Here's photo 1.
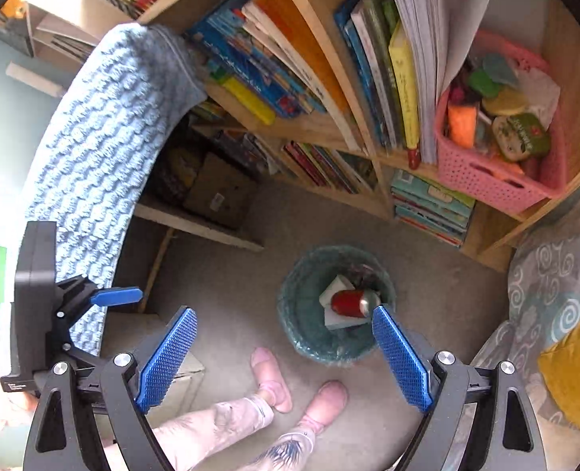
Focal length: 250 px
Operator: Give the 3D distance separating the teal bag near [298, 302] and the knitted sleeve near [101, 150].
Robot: 49.6 cm
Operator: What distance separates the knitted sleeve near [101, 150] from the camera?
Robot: 24.8 cm
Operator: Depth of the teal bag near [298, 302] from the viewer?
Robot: 55.6 cm
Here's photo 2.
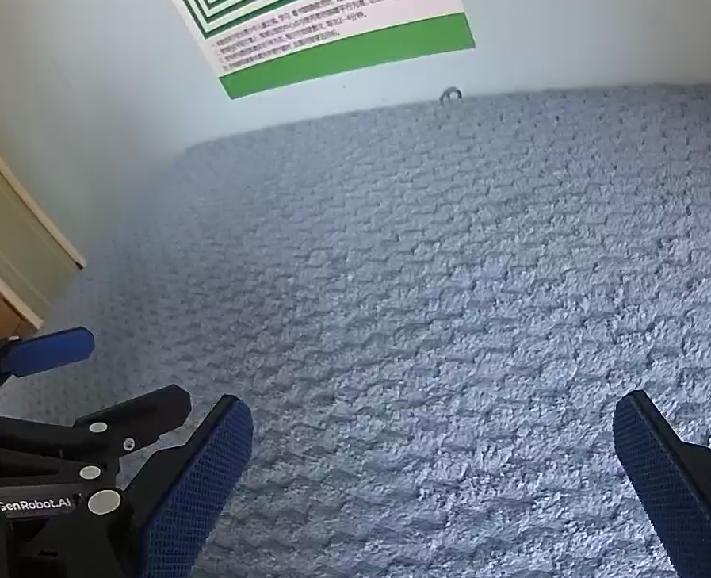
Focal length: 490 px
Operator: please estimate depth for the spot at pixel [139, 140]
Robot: 111.1 cm
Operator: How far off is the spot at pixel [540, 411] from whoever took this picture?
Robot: 28.7 cm
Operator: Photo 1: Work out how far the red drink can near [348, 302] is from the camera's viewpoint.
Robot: 56.6 cm
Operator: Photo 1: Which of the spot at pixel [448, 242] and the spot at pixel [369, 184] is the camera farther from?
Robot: the spot at pixel [369, 184]
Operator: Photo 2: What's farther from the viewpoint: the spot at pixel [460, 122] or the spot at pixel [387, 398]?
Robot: the spot at pixel [460, 122]
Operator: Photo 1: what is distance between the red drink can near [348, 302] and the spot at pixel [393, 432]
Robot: 47.3 cm
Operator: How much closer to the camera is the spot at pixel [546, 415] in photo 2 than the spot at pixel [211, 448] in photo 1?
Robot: 11.4 cm
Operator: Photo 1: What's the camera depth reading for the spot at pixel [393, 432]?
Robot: 51.6 cm
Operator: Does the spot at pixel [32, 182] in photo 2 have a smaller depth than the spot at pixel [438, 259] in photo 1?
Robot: no
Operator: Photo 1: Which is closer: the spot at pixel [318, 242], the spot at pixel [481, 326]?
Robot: the spot at pixel [481, 326]
